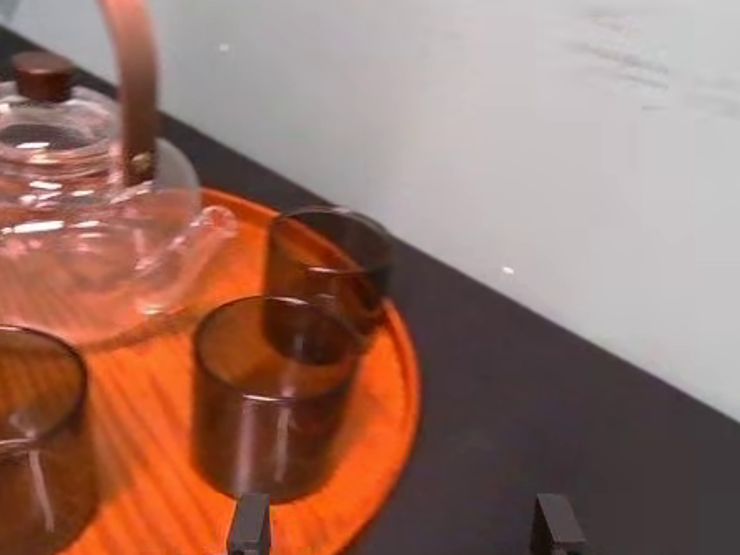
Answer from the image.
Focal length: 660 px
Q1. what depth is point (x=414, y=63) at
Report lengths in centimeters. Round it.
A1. Roughly 45 centimeters.

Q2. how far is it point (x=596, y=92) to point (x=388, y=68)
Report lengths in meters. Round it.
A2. It's about 0.15 meters.

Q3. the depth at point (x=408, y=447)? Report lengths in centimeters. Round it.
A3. Close to 29 centimeters.

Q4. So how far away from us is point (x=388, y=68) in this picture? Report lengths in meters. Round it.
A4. Estimated at 0.46 meters.

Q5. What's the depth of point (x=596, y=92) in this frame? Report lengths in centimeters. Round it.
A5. The camera is 38 centimeters from point (x=596, y=92).

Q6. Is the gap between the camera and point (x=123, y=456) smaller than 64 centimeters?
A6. yes

